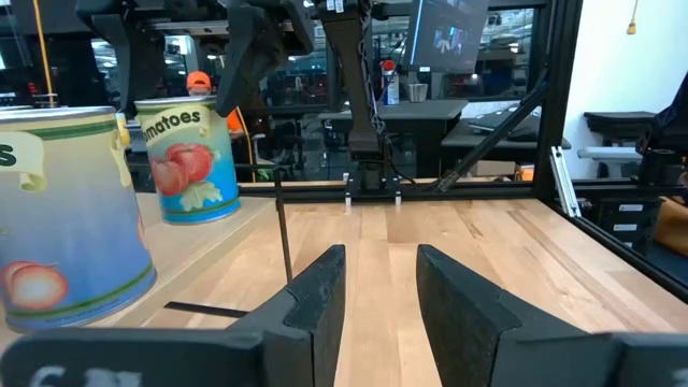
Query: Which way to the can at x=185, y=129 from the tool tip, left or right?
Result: Left
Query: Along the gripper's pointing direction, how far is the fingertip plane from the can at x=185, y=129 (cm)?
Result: 16.5 centimetres
